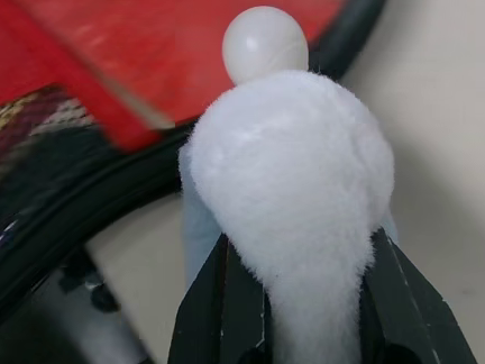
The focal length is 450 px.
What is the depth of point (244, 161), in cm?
7.0
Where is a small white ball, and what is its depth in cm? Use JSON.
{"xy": [265, 42], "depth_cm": 9.1}
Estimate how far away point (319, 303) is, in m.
0.07
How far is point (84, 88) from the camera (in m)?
0.16
